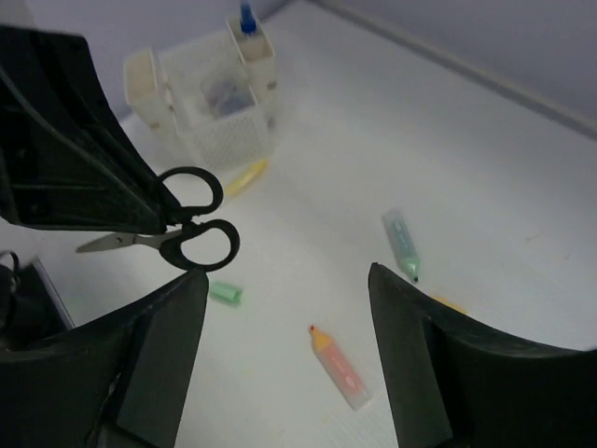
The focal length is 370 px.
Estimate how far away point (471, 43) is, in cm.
61.2
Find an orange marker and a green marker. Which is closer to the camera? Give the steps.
Orange marker: at (334, 361), depth ≈ 41.7 cm
Green marker: at (403, 246), depth ≈ 46.9 cm
Compare the depths: 41.7 < 46.9
Answer: orange marker
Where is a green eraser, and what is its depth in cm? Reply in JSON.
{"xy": [222, 291], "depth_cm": 47.1}
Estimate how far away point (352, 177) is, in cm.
54.5
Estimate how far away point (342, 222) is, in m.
0.51
